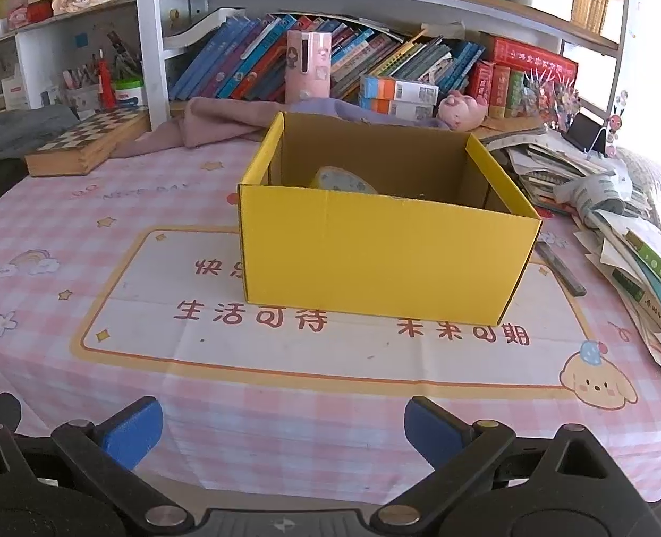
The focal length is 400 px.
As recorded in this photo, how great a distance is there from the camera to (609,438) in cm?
26.7

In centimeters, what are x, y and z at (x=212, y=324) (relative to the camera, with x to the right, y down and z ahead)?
(-10.3, 4.8, 33.5)

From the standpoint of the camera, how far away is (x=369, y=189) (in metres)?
0.428

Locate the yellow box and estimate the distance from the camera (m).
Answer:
[380, 256], 0.321 m

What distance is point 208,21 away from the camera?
65.9 cm

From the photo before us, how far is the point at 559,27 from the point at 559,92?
0.488 ft

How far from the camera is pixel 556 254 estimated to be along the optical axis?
1.602ft

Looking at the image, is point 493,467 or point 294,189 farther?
point 294,189

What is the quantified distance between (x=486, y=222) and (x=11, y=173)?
79.0cm

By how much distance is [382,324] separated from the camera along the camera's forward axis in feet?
1.162

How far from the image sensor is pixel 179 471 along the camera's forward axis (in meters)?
0.341

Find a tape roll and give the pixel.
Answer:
[340,180]

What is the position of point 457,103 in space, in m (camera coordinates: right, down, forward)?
(0.249, -0.317, 0.689)

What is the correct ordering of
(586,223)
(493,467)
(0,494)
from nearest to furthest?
(0,494), (493,467), (586,223)

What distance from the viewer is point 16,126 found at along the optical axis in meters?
0.621

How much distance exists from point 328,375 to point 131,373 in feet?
0.525

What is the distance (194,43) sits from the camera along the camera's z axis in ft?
2.258

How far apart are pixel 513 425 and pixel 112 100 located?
93.4 cm

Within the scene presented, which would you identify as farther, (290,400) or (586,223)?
(586,223)
